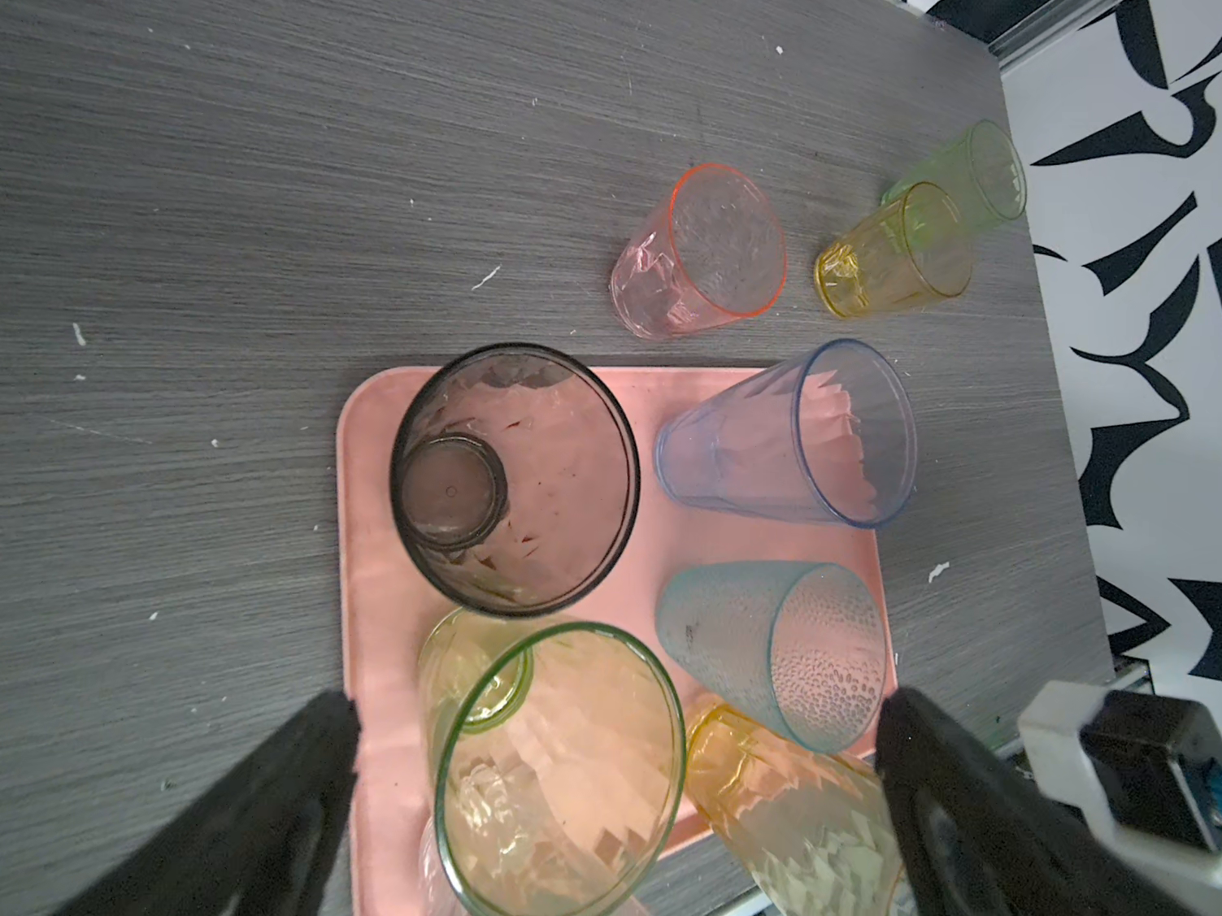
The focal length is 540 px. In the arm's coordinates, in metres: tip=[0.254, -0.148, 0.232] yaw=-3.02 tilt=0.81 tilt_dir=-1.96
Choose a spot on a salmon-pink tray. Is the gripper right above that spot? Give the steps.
Salmon-pink tray: at (390, 605)
Spot straight below the gripper: (416, 606)
Offset right in the picture ≈ -0.013 m
Offset up in the picture ≈ 0.002 m
Picture right, in the arm's axes = (cos(yaw), sin(yaw)) = (cos(-3.02), sin(-3.02)) = (-0.993, -0.121)
Picture up, in the arm's axes = (-sin(yaw), cos(yaw)) = (0.121, -0.993)
Move = offset right × picture right + offset up × picture up = -0.013 × (-0.993, -0.121) + 0.002 × (0.121, -0.993) = (0.013, 0.000) m
Target = tip + move = (0.254, -0.148) + (0.013, 0.000) = (0.267, -0.148) m
Length of the move = √(0.013² + 0.000²) = 0.013 m
Lined up (within 0.02 m)? 0.013 < 0.02, so yes
